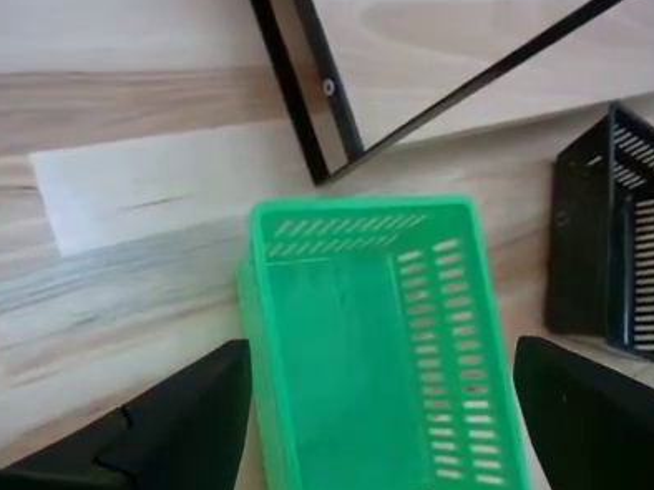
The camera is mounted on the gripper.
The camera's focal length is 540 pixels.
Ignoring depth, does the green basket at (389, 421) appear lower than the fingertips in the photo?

Yes.

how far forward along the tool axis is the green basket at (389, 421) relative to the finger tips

Roughly 13.9 centimetres.

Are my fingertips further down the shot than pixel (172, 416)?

No.

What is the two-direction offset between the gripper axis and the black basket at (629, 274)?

You'd move 20.7 centimetres to the right and 8.3 centimetres down.

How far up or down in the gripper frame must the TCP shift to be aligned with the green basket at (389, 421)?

Jog 11.4 centimetres down.

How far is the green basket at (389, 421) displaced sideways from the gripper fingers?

It's 1.8 centimetres to the right.

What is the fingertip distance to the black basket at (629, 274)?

It measures 35.2 centimetres.

